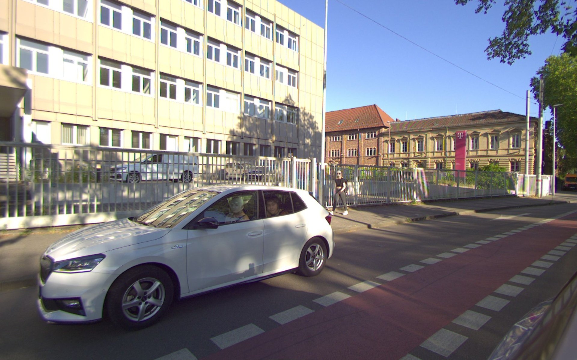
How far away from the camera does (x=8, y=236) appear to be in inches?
251

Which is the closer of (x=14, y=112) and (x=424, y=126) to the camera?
(x=14, y=112)

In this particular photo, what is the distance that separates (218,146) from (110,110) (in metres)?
10.5

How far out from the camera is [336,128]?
68.7 metres

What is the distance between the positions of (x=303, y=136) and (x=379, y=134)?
90.9ft

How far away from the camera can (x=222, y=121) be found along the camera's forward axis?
31187 mm

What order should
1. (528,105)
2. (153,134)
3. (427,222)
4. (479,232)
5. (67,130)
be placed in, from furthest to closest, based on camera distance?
(528,105) → (153,134) → (67,130) → (427,222) → (479,232)

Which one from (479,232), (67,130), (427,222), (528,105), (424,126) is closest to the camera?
(479,232)

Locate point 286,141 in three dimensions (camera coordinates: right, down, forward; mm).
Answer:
(185, -4271, 37815)

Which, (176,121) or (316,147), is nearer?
(176,121)

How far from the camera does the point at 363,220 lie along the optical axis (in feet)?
33.4

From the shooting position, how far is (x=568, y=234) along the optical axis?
8.10 m

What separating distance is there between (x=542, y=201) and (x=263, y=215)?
23.8 m

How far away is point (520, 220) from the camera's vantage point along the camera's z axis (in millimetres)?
11240

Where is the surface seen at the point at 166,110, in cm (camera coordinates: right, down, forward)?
(-1068, -571, 2690)

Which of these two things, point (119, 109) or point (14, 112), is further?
point (119, 109)

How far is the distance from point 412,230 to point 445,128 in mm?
51477

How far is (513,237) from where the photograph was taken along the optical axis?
25.3ft

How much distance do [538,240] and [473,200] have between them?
43.2 feet

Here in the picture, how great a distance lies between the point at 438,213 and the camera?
497 inches

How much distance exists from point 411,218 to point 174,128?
22.7 m

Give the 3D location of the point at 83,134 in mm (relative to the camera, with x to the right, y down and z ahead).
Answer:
(-15364, -3094, 22851)

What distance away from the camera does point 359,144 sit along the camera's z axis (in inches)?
2562
